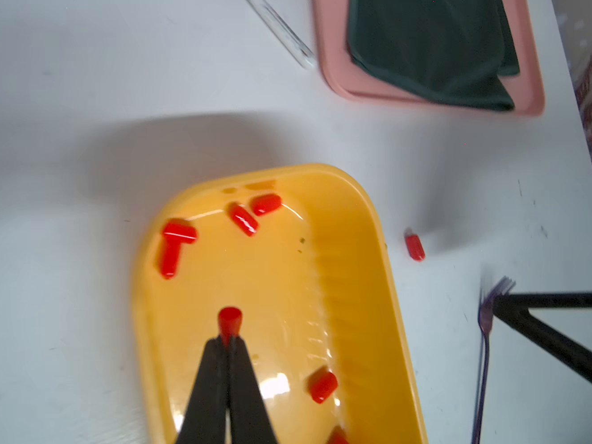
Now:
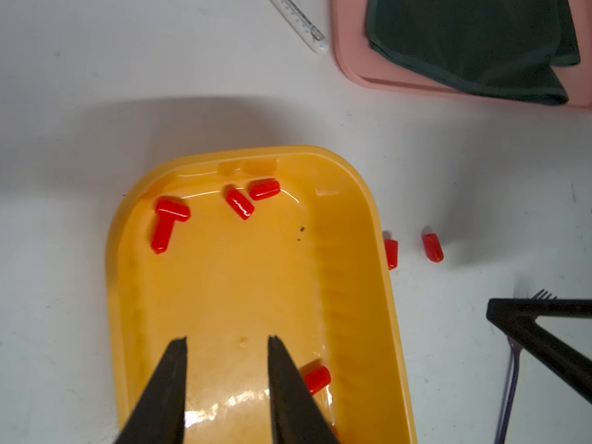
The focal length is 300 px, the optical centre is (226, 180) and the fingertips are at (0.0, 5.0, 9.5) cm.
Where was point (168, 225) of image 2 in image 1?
[176, 248]
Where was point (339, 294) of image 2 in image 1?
[342, 301]
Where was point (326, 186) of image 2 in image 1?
[326, 197]
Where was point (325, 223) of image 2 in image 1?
[326, 233]
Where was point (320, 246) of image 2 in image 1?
[322, 255]
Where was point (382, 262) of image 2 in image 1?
[386, 268]
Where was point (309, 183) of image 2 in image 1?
[309, 195]
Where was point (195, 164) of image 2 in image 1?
[207, 191]
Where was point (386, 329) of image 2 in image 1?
[392, 331]
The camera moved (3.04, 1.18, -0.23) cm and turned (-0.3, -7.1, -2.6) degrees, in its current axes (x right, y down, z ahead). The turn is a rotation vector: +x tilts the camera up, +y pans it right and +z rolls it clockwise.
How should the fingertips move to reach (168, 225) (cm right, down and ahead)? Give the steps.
Same point in image 1: (176, 248)
Lens distortion: small
Without the rotation = (176, 248) rotated by (0.3, 7.1, 2.6) degrees = (211, 244)
Parallax in x = 211 − 168 = 43 px
Pixels from centre = 211 − 226 = -15 px
Depth = (focal length × move right − pixels from centre × move ahead) / parallax = (300 × 3.04 − (-15) × (-0.23)) / 43 = (912 − 3.45) / 43 = 908.55 / 43 = 21.1 cm
Right of the camera ≈ -4.0 cm
Down from the camera ≈ 2.9 cm
From the fingertips = (right, down, depth) − fingertips = (-4.0, 2.9, 21.1) − (0.0, 5.0, 9.5) = (-4.0, -2.1, 11.6) cm
Is that point where the fingertips would close? no
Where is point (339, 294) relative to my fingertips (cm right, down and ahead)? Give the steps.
Same point in image 1: (342, 301)
Lens distortion: small
Without the rotation = (342, 301) rotated by (0.3, 7.1, 2.6) degrees = (381, 312)
Parallax in x = 381 − 339 = 42 px
Pixels from centre = 381 − 226 = 155 px
Depth = (focal length × move right − pixels from centre × move ahead) / parallax = (300 × 3.04 − 155 × (-0.23)) / 42 = (912 − (-35.65)) / 42 = 947.65 / 42 = 22.6 cm
Right of the camera ≈ 8.6 cm
Down from the camera ≈ 8.0 cm
From the fingertips = (right, down, depth) − fingertips = (8.6, 8.0, 22.6) − (0.0, 5.0, 9.5) = (8.6, 3.0, 13.1) cm
Is that point where the fingertips would close? no
